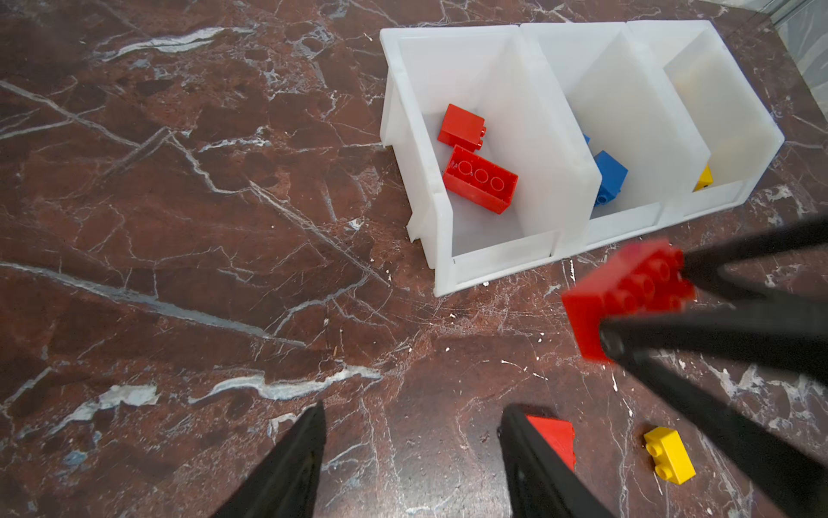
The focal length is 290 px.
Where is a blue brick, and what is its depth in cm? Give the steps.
Pixel: (613, 171)
Opposite edges: (611, 155), (611, 200)
Span in the image = 200 - 155 = 45 px
Physical span ~ 4.5 cm
Depth = focal length * physical span / span in the image = 290 * 4.5 / 45 = 29.0 cm
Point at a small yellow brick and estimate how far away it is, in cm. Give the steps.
Pixel: (665, 446)
Opposite edges: (655, 462), (685, 449)
Span in the image = sqrt((685 - 655)**2 + (462 - 449)**2) = 33 px
Physical span ~ 2.5 cm
Depth = focal length * physical span / span in the image = 290 * 2.5 / 33 = 22.0 cm
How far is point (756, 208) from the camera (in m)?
0.36
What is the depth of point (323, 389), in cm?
21.1
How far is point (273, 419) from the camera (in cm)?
19.9
